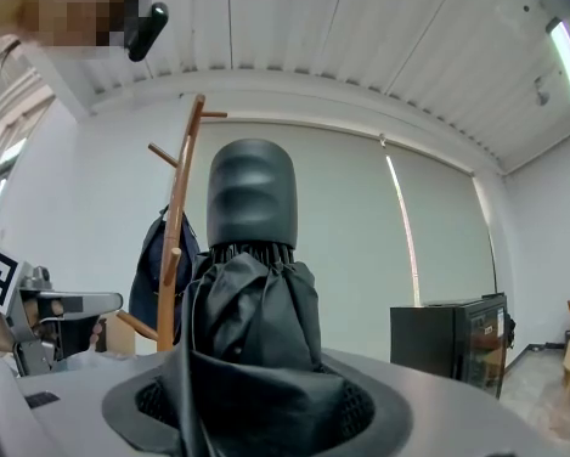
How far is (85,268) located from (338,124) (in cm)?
238.9

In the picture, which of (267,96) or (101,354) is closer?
(101,354)

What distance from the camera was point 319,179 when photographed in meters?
1.502

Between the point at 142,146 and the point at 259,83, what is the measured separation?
43.41 inches

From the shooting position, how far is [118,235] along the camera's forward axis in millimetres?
858

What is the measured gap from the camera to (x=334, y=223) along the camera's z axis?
1390 millimetres

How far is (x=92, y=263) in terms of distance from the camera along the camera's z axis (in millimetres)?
757

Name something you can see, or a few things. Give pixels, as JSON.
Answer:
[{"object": "umbrella", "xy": [252, 306]}]

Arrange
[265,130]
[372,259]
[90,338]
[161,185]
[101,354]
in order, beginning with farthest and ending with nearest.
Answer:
[265,130], [372,259], [161,185], [101,354], [90,338]

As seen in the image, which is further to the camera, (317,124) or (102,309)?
(317,124)

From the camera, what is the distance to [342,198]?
58.34 inches

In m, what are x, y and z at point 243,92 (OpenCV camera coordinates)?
(-0.320, -1.212, 1.441)

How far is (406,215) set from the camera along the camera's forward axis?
158.4 cm

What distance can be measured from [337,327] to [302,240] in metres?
0.648

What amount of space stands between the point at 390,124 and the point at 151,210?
92.08 inches

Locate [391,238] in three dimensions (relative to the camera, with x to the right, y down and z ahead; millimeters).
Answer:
(888, 68, 1461)

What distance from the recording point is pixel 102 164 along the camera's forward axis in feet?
3.236

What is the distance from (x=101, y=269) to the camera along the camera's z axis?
76.2cm
